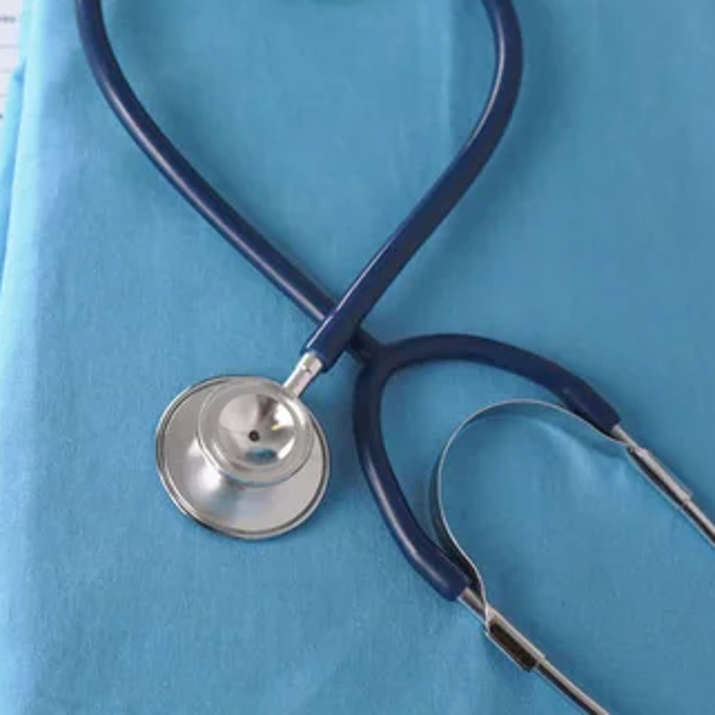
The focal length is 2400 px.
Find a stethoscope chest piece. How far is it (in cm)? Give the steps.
Position in the image: (243, 457)
Endpoints: (163, 417), (321, 497)
Span in pixels = √((321 − 163)² + (497 − 417)²) = 177 px
Physical span ≈ 4.6 cm
Distance = focal length × physical span / span in pixels = 2400 × 4.6 / 177 = 62.4 cm
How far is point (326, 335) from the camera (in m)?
0.63
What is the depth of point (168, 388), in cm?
63.7
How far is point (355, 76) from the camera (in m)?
0.68
